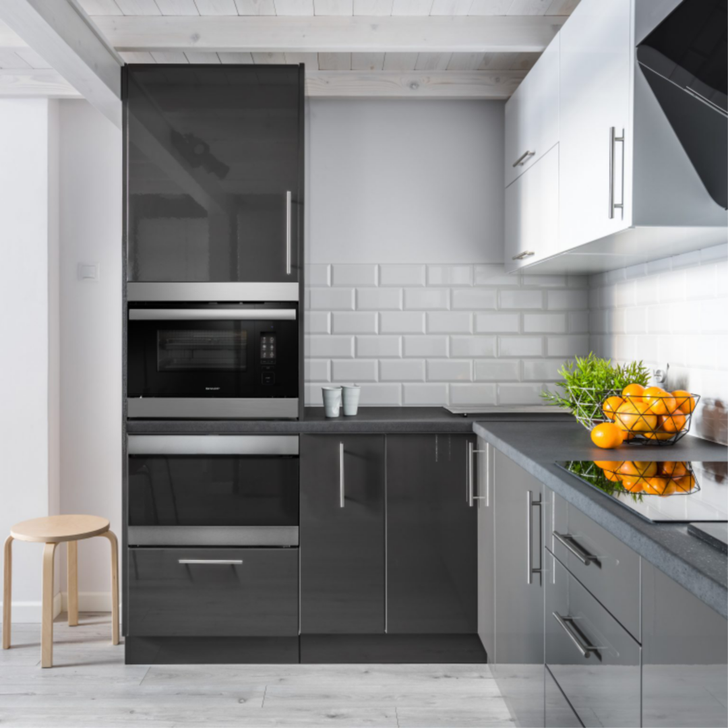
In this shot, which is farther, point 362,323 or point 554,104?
point 362,323

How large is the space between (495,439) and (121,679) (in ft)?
5.44

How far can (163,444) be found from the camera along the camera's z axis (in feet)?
8.57

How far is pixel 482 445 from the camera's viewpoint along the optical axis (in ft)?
8.32

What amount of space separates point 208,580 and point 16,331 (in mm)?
1449

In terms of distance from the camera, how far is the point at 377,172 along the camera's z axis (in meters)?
3.16

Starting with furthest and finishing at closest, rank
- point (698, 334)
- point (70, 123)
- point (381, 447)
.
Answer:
point (70, 123), point (381, 447), point (698, 334)

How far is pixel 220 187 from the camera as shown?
2621mm

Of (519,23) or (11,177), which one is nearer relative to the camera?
(519,23)

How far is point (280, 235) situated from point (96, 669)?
182 cm

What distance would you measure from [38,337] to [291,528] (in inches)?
58.2

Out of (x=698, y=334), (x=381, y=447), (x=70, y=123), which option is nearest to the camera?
(x=698, y=334)

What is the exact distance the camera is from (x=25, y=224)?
3021 mm

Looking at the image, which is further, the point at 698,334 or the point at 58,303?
the point at 58,303

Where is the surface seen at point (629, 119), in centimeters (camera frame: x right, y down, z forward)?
(68, -62, 172)

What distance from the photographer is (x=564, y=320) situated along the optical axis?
3.17 metres

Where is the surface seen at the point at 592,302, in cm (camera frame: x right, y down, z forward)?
(106, -29, 312)

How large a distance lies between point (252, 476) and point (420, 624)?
0.87m

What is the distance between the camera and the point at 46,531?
2633mm

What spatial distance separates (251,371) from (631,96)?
1628 mm

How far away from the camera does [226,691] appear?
2.43 metres

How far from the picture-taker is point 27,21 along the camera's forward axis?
1.95 meters

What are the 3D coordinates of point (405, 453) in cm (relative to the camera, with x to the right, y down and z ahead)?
(16, 35, 260)
